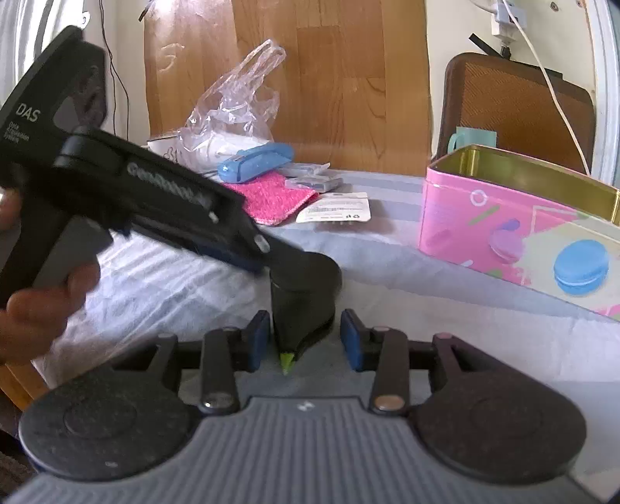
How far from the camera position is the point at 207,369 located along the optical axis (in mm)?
68

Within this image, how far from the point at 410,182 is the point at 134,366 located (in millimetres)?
474

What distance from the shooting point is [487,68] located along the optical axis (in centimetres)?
35.6

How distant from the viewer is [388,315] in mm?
197

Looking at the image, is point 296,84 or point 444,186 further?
point 296,84

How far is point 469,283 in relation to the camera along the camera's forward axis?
211 mm

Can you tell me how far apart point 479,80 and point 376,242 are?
0.386 meters

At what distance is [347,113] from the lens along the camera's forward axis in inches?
20.66

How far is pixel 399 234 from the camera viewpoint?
29.3 cm

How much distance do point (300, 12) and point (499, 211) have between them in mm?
544

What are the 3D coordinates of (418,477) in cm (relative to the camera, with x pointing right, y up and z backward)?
(1.9, -4.0, -3.6)

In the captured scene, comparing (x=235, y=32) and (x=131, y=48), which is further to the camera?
(x=131, y=48)

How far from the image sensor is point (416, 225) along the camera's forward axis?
311 mm

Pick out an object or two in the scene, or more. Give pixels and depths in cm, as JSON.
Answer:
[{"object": "wooden board", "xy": [310, 78], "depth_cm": 50.8}, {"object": "plastic bag", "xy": [233, 105], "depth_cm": 52.4}]

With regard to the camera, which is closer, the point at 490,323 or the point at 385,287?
the point at 490,323

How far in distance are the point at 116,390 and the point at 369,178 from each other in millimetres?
497

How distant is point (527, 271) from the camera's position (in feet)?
0.616

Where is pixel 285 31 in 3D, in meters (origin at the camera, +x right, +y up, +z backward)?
(-0.052, 0.457, -0.463)
